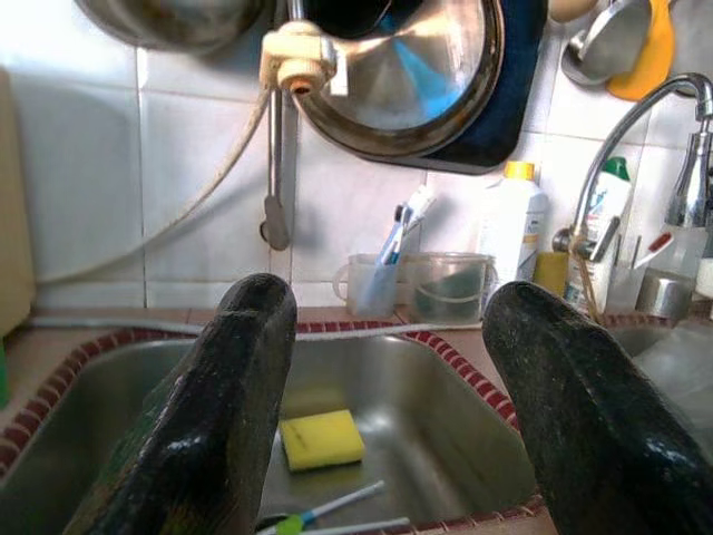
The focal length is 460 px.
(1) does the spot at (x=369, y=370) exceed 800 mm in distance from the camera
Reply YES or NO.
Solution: NO.
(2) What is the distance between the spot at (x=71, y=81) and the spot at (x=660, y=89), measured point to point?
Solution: 736 mm.
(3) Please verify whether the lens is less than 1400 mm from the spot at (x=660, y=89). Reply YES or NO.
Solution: YES.
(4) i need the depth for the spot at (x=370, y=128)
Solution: 548 mm.
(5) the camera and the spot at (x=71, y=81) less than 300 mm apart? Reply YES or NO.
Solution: NO.
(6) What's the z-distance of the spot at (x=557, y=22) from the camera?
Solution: 648 mm.
